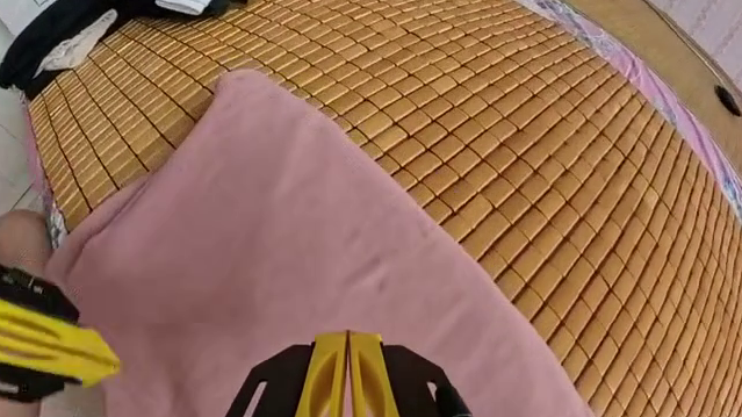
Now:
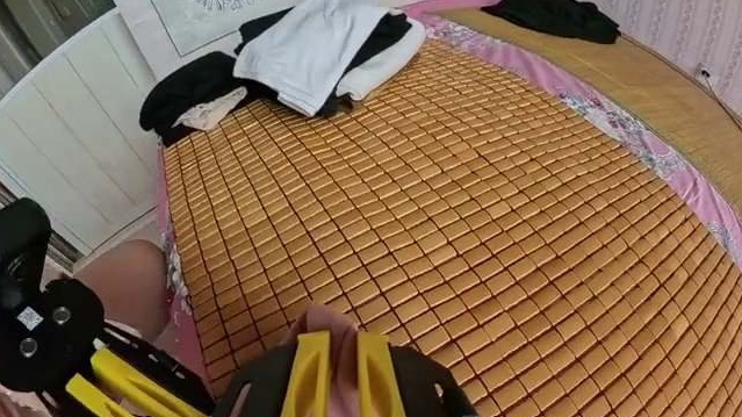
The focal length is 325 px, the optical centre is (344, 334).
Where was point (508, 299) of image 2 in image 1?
[477, 179]
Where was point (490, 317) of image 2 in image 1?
[464, 202]
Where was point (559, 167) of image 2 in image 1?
[497, 42]
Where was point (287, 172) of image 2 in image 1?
[177, 80]
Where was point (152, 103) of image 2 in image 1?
[10, 58]
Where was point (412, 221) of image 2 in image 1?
[345, 105]
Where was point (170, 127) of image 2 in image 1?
[32, 77]
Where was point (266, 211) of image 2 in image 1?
[158, 129]
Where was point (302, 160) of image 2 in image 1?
[193, 64]
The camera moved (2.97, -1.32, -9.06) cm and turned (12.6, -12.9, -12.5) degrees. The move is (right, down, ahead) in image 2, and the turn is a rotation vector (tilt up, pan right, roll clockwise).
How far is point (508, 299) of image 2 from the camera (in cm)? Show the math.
In image 1: (477, 179)
Lens distortion: too large to triangulate
Depth by eye ≈ 38.4 cm
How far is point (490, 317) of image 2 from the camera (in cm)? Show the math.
In image 1: (464, 202)
Lens distortion: too large to triangulate
Depth by eye ≈ 37.9 cm
